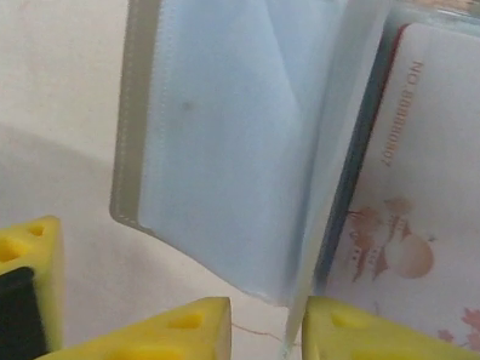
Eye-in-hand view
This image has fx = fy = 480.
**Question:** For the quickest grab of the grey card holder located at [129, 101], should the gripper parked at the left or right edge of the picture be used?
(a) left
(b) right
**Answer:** a

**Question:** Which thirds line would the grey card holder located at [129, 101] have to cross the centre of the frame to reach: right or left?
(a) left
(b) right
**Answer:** b

